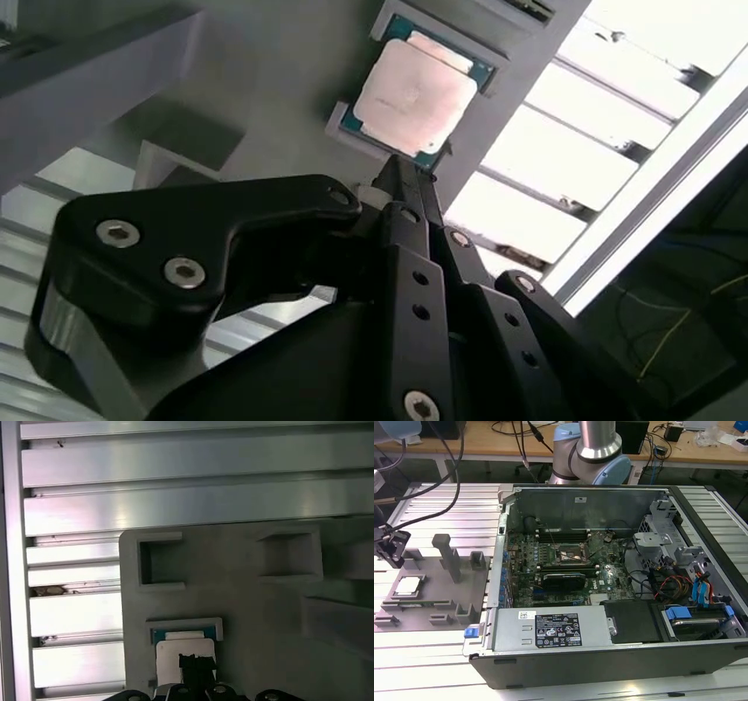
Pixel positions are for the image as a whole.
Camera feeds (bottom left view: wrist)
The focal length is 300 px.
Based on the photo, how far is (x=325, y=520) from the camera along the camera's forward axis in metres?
0.24

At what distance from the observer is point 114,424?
236mm

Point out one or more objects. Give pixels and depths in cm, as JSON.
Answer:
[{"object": "ribbed aluminium table", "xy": [201, 500], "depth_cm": 23.9}]

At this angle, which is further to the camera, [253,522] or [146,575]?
[253,522]

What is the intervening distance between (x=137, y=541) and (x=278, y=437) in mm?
152

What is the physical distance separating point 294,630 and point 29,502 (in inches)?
9.25

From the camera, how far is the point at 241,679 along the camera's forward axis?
233 mm

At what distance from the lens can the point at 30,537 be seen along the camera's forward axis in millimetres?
231

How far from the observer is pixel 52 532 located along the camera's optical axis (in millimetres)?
231

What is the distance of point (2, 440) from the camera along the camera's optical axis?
23.0 cm

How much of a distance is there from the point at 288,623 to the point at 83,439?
0.22 metres

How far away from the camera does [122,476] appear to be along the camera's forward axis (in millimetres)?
236

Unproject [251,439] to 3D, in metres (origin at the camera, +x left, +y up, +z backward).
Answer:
(-0.054, 0.102, -0.244)

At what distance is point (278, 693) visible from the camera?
4.44 inches

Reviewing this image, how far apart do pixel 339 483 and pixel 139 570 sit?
184mm

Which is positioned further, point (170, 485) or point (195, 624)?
point (170, 485)

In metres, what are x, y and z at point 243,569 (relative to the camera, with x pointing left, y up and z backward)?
(-0.045, -0.006, -0.234)
